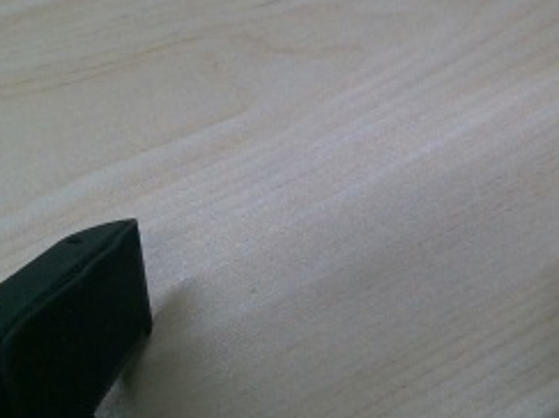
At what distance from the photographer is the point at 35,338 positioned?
65 mm

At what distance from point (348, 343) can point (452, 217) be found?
0.04 metres

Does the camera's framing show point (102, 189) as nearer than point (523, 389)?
No

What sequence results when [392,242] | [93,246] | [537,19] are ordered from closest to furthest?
[93,246] → [392,242] → [537,19]

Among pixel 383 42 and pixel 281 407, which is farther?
pixel 383 42

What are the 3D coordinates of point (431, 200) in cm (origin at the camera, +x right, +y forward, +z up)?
(3.4, 10.8, 0.2)

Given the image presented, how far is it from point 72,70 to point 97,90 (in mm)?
10

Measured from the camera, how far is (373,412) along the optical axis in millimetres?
90

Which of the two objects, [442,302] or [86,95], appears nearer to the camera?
[442,302]

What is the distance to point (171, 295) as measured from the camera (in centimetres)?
10.5

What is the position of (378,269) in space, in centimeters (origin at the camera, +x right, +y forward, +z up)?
(2.1, 10.2, -1.3)

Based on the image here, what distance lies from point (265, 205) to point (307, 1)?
0.210ft

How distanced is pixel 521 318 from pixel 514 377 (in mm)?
12

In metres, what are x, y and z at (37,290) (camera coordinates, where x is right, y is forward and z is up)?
(-0.031, 0.069, -0.011)

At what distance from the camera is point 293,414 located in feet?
0.30

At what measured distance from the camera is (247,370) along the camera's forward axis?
0.317ft

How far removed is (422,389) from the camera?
0.298 feet

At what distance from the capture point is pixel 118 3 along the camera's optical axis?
0.476 ft

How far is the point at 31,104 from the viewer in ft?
0.43

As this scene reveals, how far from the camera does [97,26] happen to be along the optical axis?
142 mm

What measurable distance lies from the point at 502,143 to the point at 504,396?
2.24 inches

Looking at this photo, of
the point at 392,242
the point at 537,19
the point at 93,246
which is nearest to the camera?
the point at 93,246
